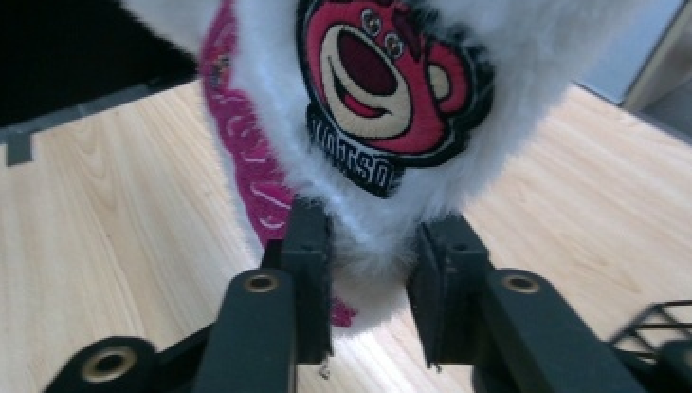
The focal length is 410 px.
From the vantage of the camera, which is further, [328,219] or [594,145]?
[594,145]

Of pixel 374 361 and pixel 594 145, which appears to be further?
pixel 594 145

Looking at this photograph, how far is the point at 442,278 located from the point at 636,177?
0.372m

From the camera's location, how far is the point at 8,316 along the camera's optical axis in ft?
0.866

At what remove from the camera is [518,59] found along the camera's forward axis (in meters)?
0.066

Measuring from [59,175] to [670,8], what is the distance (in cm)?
143.2

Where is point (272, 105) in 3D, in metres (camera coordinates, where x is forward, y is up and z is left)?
(0.094, 0.021, 0.017)

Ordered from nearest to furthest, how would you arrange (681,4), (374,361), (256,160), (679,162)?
(256,160) → (374,361) → (679,162) → (681,4)

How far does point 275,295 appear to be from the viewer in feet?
0.217

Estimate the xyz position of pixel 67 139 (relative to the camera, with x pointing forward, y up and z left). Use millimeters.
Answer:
(379, 54, 264)

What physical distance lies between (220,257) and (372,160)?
0.784ft

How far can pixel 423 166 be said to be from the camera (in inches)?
3.26

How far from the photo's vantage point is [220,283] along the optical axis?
28.4 centimetres

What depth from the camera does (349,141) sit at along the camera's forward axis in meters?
0.088

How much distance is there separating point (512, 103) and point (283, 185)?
0.055 meters

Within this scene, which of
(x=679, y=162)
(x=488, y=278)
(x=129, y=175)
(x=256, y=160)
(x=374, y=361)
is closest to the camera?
(x=488, y=278)

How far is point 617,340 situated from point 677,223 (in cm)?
13.2

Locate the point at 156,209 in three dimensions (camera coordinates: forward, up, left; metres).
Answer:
(0.327, -0.011, 0.153)

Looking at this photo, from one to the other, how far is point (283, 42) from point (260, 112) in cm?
1.7

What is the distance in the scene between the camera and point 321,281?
7.6 centimetres

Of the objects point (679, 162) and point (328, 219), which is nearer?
point (328, 219)

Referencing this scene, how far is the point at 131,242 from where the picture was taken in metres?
0.305

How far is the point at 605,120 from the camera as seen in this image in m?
0.417
